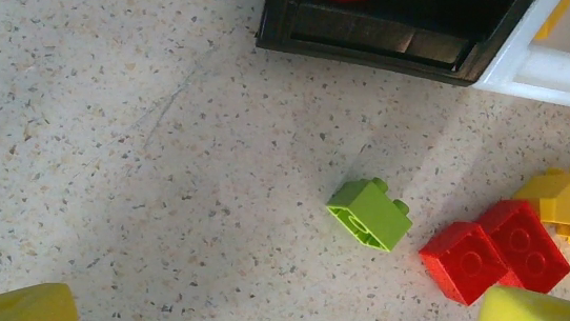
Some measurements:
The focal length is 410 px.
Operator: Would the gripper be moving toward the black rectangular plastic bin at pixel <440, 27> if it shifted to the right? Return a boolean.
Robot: true
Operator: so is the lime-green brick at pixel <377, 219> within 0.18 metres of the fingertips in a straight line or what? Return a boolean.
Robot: true
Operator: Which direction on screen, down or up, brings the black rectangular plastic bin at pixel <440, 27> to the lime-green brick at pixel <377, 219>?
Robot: down
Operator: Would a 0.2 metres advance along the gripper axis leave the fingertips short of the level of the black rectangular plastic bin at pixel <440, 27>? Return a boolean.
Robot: false
